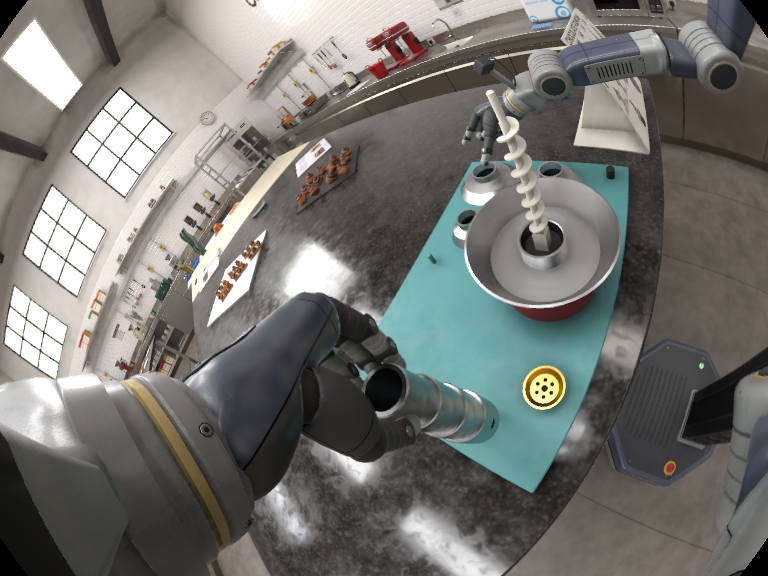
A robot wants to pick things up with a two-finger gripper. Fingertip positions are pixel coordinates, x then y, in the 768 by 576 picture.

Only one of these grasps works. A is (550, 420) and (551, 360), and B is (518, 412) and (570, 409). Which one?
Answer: A

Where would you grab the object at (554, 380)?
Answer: [[518, 401], [570, 377]]

